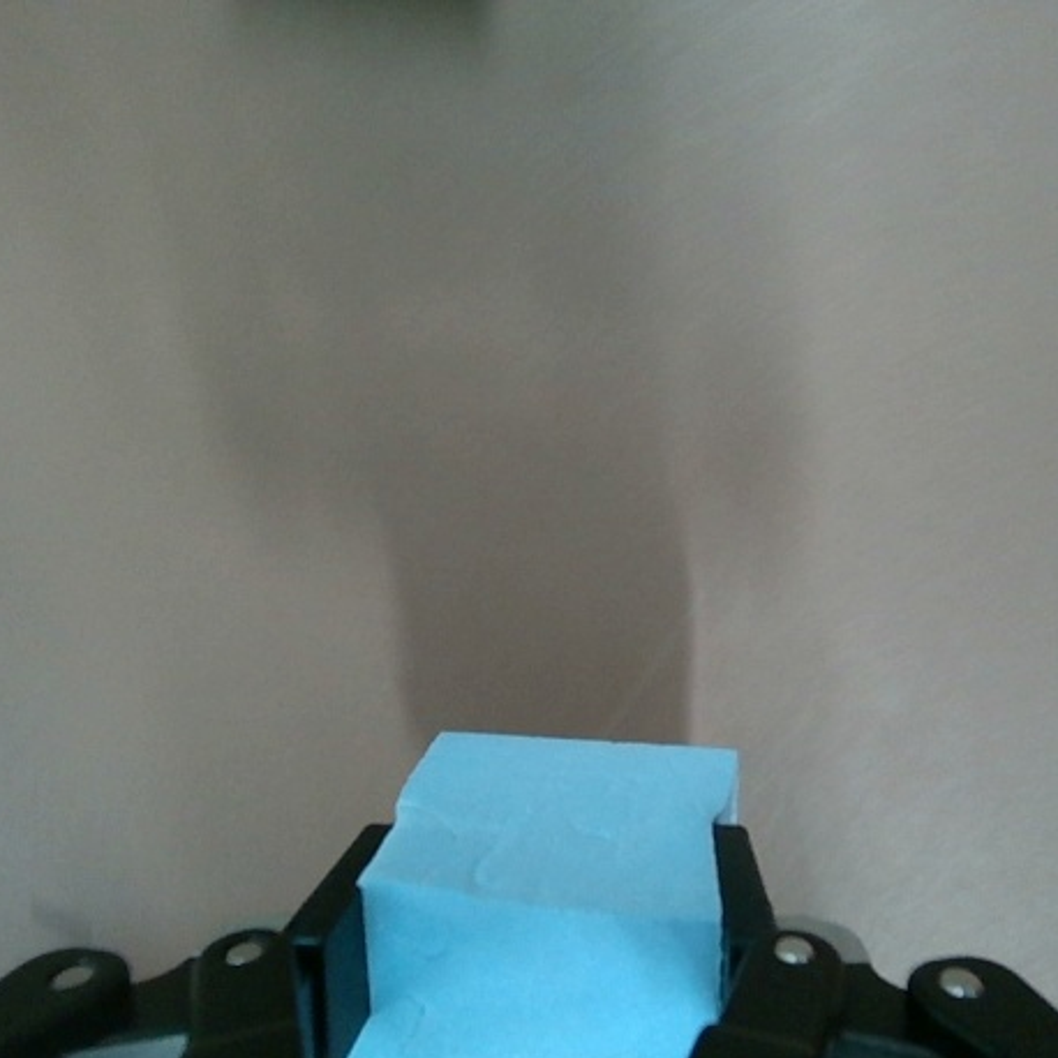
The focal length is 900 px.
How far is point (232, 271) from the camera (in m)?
0.22
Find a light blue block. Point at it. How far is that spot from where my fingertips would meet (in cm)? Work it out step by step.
Where the fingertips would meet: at (551, 902), depth ≈ 16.4 cm
Light blue block: at (541, 883), depth ≈ 13.2 cm
Forward = object depth − fingertip depth = 13.2 − 16.4 = -3.2 cm
Right of the fingertips ≈ 0.1 cm
Down from the fingertips ≈ -1.5 cm
Distance = √(forward² + right² + down²) = √((-3.2)² + 0.1² + (-1.5)²) = 3.5 cm
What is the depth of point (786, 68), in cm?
19.3
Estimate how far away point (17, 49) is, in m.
0.22
